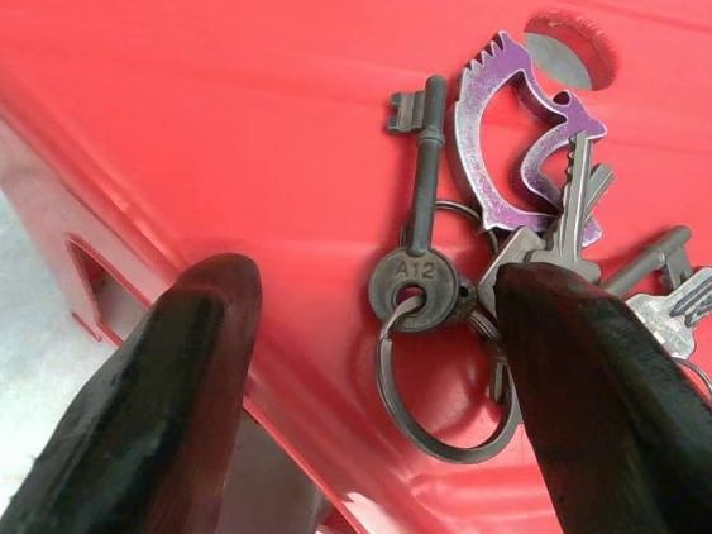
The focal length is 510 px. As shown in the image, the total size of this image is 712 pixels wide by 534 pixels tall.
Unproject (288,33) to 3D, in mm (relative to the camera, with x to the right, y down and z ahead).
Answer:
(-17, -58, 124)

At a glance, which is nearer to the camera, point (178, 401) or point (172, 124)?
point (178, 401)

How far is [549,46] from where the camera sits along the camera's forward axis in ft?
0.51

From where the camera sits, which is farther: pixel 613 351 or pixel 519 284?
pixel 519 284

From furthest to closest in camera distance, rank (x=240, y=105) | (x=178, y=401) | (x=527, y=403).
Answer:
(x=240, y=105)
(x=527, y=403)
(x=178, y=401)

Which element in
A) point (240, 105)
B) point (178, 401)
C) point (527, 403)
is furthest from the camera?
point (240, 105)

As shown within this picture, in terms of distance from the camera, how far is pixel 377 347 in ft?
0.32

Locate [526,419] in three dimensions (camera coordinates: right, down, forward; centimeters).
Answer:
(3.2, 2.8, 9.6)

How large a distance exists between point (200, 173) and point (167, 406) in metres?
0.06

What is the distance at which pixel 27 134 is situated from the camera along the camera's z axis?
0.10 meters

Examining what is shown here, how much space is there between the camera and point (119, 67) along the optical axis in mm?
111

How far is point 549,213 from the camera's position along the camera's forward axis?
0.414 ft

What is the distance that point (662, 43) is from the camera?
16.1 cm

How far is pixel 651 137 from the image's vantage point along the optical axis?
0.15m

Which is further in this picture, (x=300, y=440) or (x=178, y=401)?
(x=300, y=440)

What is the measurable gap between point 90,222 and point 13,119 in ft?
0.09

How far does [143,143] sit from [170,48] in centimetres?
2.5

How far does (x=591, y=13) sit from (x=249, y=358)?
14.6cm

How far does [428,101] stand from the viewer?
11.8 centimetres

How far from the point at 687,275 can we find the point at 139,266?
0.433 feet

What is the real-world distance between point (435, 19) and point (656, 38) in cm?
7.8

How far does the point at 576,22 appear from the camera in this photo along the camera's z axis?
15.4 cm

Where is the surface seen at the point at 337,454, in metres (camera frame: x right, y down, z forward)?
(-0.004, 0.037, 0.101)
